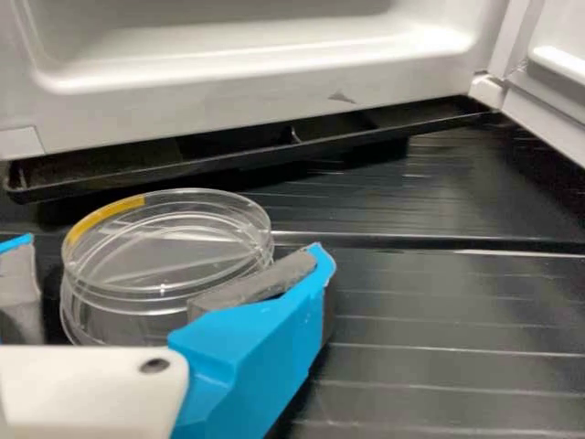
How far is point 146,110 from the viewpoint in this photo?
235mm

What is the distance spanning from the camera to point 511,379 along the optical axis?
167 mm

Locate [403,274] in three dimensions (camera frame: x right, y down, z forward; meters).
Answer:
(0.060, 0.029, 0.214)

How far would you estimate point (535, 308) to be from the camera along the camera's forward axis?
19.6 cm

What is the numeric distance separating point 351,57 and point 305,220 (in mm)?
110

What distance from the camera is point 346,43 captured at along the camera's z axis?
11.37 inches

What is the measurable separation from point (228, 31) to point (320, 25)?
0.250 feet

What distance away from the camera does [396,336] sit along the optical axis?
0.605 feet

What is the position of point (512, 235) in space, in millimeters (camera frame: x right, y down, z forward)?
(129, 9, 238)

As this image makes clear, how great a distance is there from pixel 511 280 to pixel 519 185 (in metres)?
0.096

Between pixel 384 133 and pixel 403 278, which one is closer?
pixel 403 278

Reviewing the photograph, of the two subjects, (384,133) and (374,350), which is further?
(384,133)

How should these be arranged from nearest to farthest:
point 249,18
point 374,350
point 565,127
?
point 374,350 → point 565,127 → point 249,18

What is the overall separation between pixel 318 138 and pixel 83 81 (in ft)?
0.476

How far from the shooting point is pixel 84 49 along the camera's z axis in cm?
25.1

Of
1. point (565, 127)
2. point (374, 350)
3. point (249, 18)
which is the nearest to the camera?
point (374, 350)

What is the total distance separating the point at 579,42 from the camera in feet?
0.722

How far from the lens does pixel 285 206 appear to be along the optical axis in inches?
10.33

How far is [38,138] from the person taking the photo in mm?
224

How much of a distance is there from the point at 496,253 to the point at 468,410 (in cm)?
10.0

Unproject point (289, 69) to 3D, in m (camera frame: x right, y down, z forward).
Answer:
(0.000, -0.092, 0.252)

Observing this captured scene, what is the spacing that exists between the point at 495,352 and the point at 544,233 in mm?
98

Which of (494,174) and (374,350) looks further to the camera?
(494,174)
